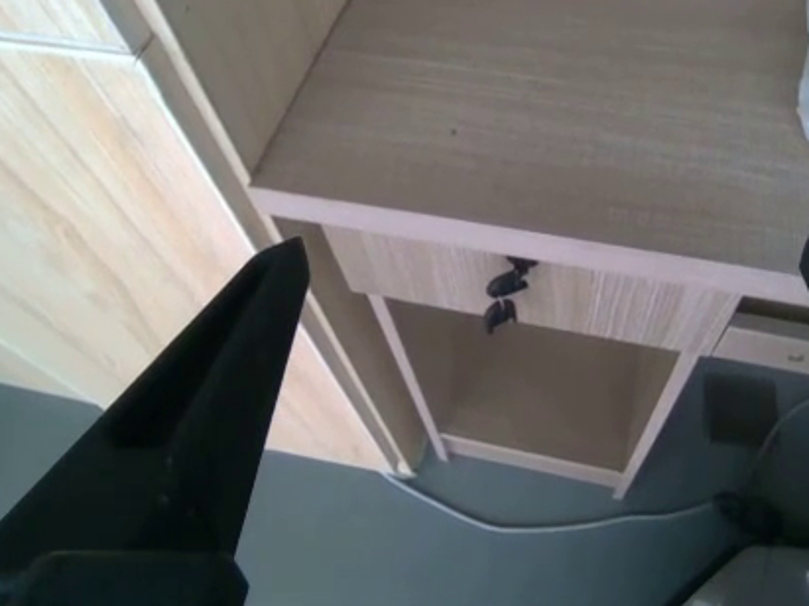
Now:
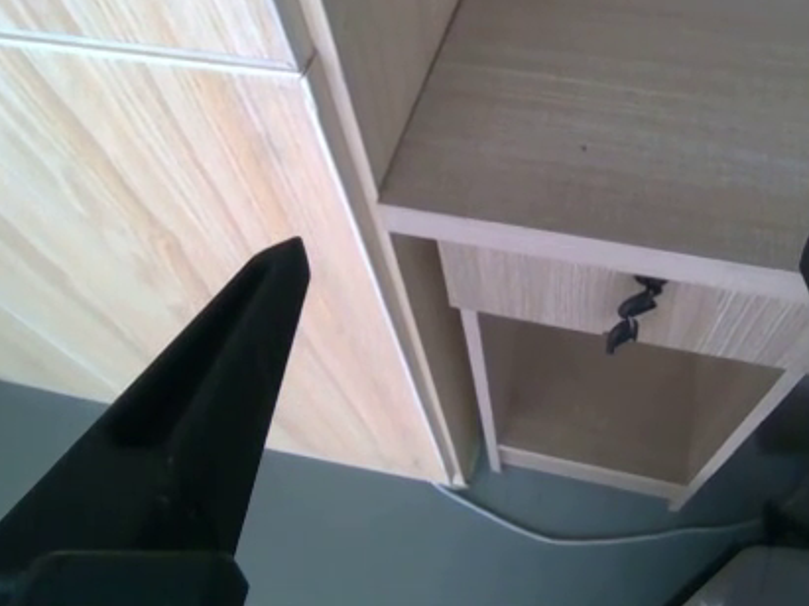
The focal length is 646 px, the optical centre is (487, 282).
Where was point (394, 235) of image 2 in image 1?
[278, 219]
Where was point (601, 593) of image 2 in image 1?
[543, 579]
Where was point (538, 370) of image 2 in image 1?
[482, 361]
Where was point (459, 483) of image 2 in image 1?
[406, 471]
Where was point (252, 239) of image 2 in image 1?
[141, 224]
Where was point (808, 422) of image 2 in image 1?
[751, 409]
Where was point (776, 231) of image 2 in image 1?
[632, 210]
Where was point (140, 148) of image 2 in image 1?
[12, 133]
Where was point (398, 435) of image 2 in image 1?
[330, 422]
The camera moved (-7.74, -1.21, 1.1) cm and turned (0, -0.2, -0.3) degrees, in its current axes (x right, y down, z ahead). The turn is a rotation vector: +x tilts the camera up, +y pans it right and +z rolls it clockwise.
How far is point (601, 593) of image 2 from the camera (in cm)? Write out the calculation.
Same point in image 1: (543, 579)
Lens distortion: small
Without the rotation = (543, 579) rotated by (0, 0.2, 0.3) degrees = (544, 579)
Disparity in x = 544 − 601 = -57 px
Pixels from centre = 544 − 487 = 57 px
Depth = (focal length × move right − pixels from centre × move ahead) / disparity = (646 × (-7.74) − 57 × 1.1) / (-57) = (-5000.04 − 62.7) / (-57) = -5062.74 / (-57) = 88.8 cm
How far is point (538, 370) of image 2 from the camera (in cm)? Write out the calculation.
Same point in image 1: (482, 361)
Lens distortion: small
Without the rotation = (482, 361) rotated by (0, 0.2, 0.3) degrees = (484, 361)
Disparity in x = 484 − 538 = -54 px
Pixels from centre = 484 − 487 = -3 px
Depth = (focal length × move right − pixels from centre × move ahead) / disparity = (646 × (-7.74) − (-3) × 1.1) / (-54) = (-5000.04 − (-3.3)) / (-54) = -4996.74 / (-54) = 92.5 cm
